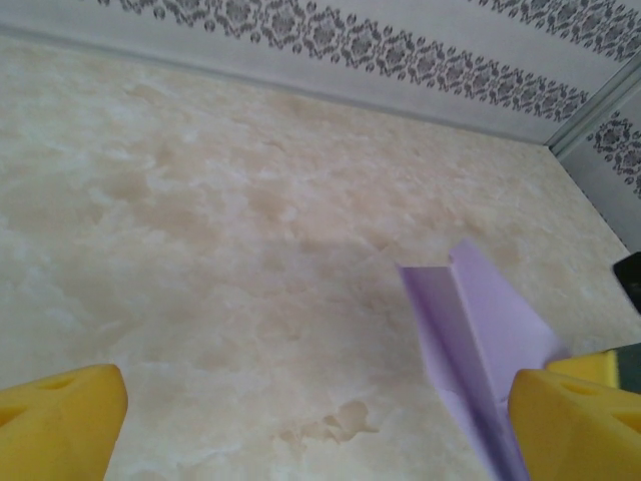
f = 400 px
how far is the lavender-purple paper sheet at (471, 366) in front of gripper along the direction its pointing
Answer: Approx. 10.3 centimeters.
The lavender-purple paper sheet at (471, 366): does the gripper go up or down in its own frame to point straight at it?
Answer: Move down.
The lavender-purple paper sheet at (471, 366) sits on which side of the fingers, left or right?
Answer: My answer: right.
